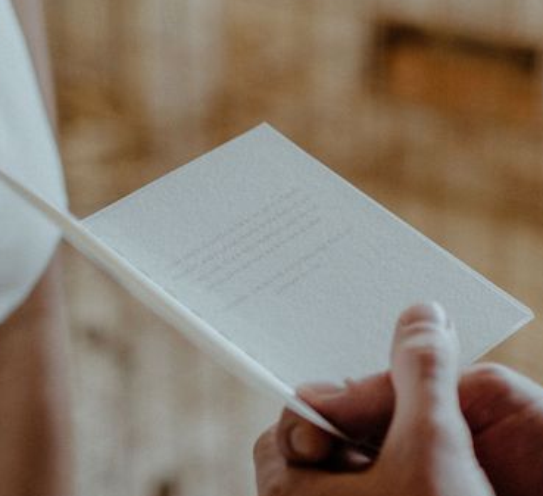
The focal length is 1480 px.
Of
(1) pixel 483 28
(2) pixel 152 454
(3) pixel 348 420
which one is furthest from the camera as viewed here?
(1) pixel 483 28

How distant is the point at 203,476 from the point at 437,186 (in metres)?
1.06

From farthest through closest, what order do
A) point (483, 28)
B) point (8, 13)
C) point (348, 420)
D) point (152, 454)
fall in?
point (483, 28), point (152, 454), point (8, 13), point (348, 420)

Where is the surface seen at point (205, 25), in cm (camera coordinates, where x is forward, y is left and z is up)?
(310, 14, 47)

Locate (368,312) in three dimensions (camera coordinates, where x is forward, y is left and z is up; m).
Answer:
(0.65, -0.04, -0.03)

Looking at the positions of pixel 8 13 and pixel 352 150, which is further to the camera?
pixel 352 150

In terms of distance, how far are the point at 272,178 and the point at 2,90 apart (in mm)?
307

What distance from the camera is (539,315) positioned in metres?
2.78

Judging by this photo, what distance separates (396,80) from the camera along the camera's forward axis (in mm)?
3052

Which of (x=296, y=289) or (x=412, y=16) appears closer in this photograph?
(x=296, y=289)

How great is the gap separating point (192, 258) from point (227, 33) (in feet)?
8.42

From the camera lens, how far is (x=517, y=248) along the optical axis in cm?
292

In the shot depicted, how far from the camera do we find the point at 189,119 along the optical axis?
3121mm

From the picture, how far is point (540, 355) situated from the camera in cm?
262

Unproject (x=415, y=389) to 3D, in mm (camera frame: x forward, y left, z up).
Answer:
(597, -58, -57)

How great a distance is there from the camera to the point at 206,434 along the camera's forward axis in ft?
7.66

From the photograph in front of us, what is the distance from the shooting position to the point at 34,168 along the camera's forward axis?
926 mm

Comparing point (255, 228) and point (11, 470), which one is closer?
point (255, 228)

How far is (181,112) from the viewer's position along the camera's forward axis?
3.11m

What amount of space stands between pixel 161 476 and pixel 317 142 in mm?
1107

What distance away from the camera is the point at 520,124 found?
299 cm

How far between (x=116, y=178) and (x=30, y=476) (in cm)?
193

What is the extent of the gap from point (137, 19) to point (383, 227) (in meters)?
2.46
